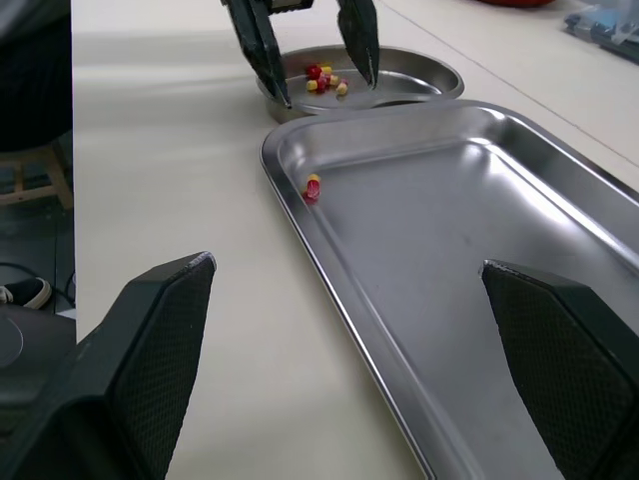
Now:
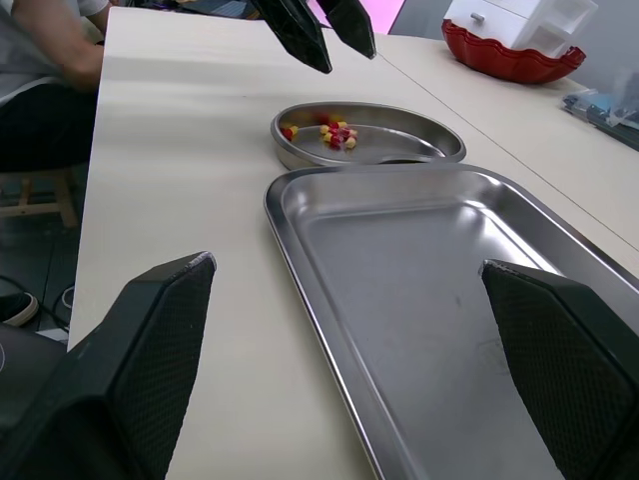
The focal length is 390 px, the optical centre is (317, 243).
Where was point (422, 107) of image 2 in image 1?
[415, 44]
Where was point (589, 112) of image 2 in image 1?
[593, 31]
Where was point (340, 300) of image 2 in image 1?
[348, 251]
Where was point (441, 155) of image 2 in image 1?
[438, 92]
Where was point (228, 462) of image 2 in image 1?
[251, 418]
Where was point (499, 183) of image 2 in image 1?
[504, 116]
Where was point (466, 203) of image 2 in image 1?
[470, 141]
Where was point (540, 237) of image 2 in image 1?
[548, 168]
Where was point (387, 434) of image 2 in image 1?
[407, 377]
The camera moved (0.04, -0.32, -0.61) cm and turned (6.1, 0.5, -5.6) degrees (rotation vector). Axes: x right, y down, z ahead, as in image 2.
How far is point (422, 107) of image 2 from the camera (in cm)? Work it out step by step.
In image 1: (415, 44)
Lens distortion: small
With the camera's turn undone = (415, 44) rotated by (-6.1, -0.5, 5.6) degrees = (423, 104)
Disparity in y = 104 - 107 = -3 px, too small to triangulate
Depth ≈ 48.0 cm
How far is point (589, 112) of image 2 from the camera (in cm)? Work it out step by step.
In image 1: (593, 31)
Lens distortion: too large to triangulate
Depth ≈ 54.8 cm
